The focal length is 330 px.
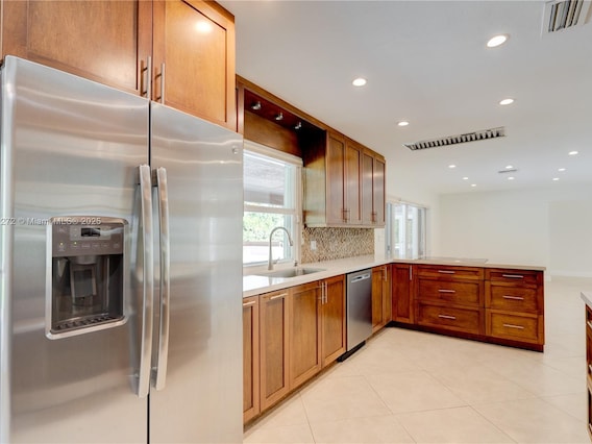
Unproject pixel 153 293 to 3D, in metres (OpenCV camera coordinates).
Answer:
(-0.50, 0.25, 1.17)

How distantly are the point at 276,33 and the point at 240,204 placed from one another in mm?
1027

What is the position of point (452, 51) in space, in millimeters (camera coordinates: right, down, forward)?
(970, -1053, 2012)

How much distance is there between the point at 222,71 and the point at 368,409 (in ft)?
7.73

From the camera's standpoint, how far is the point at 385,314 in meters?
4.01

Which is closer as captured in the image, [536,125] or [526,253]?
[536,125]

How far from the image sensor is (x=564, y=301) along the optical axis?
18.5ft

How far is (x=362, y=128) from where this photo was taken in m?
3.53

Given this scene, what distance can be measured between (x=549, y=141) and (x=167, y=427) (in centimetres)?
479

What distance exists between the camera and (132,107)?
46.1 inches

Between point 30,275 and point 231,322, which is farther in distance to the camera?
point 231,322

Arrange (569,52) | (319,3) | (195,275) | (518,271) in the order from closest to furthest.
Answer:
(195,275)
(319,3)
(569,52)
(518,271)

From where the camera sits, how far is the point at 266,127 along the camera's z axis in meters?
3.10

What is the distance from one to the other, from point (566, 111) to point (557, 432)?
264 centimetres

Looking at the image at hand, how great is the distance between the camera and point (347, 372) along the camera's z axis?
114 inches

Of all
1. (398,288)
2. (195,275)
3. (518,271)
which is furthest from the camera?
(398,288)

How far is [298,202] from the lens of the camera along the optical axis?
139 inches

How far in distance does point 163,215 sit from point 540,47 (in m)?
2.33

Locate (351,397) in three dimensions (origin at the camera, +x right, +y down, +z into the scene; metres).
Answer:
(0.42, 1.33, 2.47)

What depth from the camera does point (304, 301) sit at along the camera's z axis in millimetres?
2526

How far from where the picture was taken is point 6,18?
3.11 feet

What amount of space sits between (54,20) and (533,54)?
249cm

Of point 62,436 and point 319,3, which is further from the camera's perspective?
point 319,3
